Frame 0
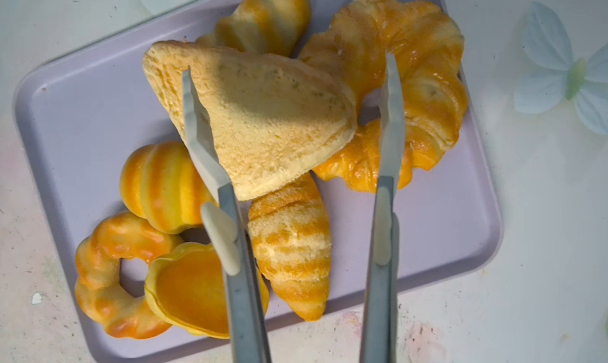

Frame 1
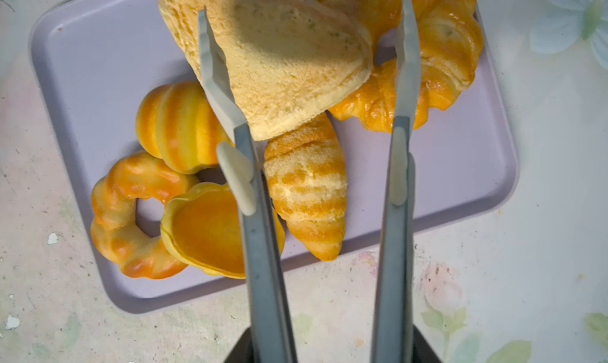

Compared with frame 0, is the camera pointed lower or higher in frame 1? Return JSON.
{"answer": "lower"}
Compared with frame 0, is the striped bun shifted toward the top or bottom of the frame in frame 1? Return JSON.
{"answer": "top"}
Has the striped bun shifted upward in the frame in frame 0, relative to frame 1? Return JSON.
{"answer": "no"}
